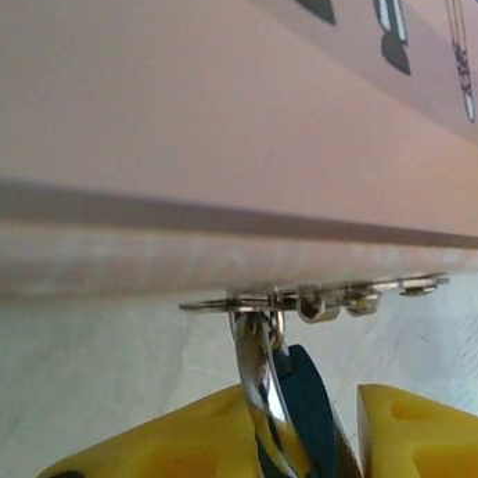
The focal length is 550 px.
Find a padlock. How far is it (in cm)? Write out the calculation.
Location: (311, 470)
Edge pixels: (257, 441), (331, 410)
Size in the image = sqrt((331 - 257)^2 + (441 - 410)^2) = 80 px
Physical size ≈ 1.0 cm
Depth = focal length * physical size / size in the image = 550 * 1.0 / 80 = 6.9 cm
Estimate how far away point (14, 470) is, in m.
0.105
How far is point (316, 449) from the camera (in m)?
0.069
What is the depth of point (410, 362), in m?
0.307
